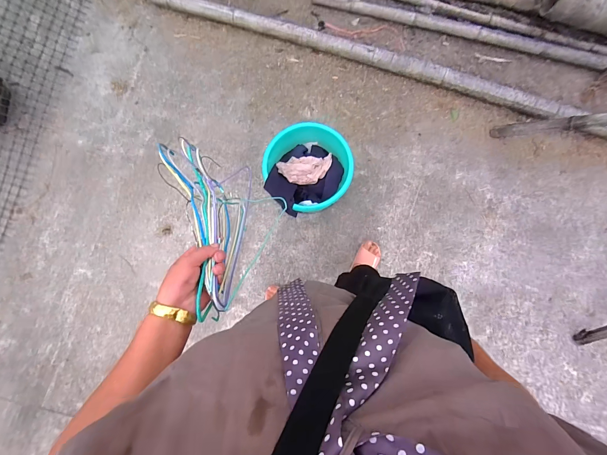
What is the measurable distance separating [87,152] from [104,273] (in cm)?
60.1

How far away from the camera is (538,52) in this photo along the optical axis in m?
1.61

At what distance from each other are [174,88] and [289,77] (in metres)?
0.59

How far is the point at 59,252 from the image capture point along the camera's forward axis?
1448mm

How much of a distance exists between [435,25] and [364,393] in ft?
6.36

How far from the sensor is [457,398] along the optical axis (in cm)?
20.1

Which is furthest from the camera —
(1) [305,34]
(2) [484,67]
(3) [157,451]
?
(2) [484,67]

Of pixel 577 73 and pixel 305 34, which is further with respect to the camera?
pixel 577 73

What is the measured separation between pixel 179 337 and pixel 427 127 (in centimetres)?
152.9

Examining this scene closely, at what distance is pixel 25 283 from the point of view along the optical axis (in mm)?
1441

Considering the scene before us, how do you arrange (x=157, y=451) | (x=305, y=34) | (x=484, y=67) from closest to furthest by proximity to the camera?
(x=157, y=451) < (x=305, y=34) < (x=484, y=67)

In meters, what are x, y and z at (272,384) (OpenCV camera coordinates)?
(-0.025, 0.127, 0.236)

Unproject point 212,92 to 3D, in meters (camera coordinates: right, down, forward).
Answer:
(-0.468, -0.691, 1.500)

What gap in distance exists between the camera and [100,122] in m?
1.47

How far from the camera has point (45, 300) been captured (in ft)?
4.81

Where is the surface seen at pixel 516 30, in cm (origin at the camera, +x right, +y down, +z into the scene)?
(118.5, -109.6, 162.9)

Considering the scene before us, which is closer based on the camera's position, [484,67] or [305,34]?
[305,34]

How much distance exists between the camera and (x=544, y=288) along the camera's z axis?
1433 millimetres

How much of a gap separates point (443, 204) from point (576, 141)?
84.3 cm

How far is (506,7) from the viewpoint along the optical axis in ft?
5.15

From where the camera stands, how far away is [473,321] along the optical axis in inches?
56.78

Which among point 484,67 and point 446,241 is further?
point 484,67

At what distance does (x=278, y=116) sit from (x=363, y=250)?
801 mm
